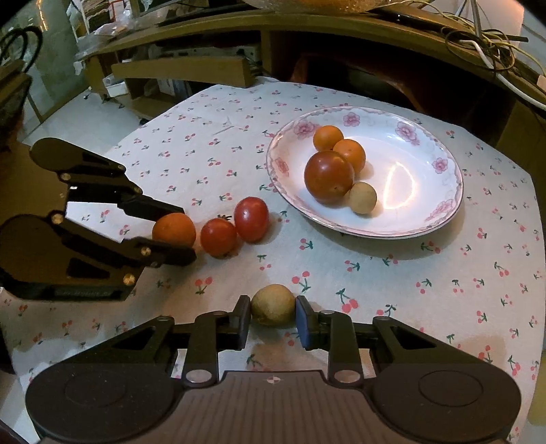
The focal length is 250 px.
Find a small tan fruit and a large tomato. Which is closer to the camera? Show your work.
Small tan fruit: pixel (272, 303), depth ≈ 13.9 cm
Large tomato: pixel (328, 177), depth ≈ 18.6 cm
Compare the depths: 13.9 < 18.6
Closer: small tan fruit
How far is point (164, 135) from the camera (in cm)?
31.4
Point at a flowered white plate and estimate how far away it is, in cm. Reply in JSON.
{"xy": [409, 160], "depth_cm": 22.7}
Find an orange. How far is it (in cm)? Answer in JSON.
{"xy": [174, 227], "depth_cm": 17.3}
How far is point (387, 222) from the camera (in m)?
0.192
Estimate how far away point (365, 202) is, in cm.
18.6
